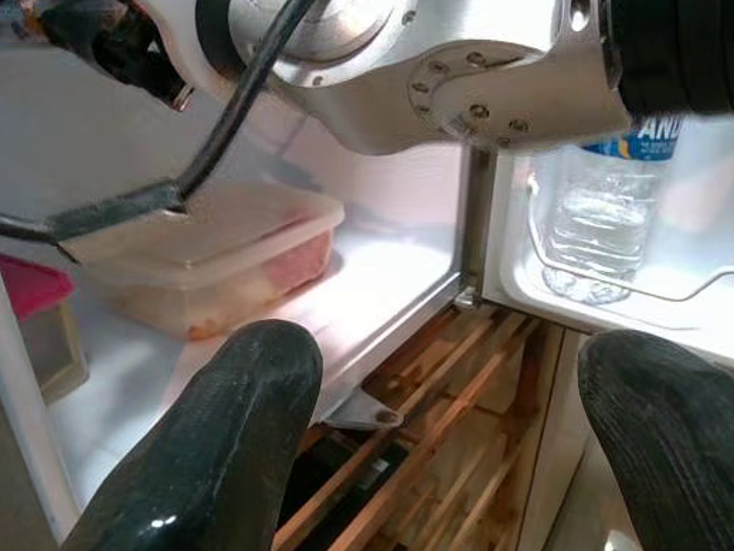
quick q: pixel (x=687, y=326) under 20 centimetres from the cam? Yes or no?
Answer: No
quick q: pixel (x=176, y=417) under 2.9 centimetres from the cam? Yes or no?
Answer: No
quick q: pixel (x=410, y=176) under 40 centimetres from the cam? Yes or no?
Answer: No
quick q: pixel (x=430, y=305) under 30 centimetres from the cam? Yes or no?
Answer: No
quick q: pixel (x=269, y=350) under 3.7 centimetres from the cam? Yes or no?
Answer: No
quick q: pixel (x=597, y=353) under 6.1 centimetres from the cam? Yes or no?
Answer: No
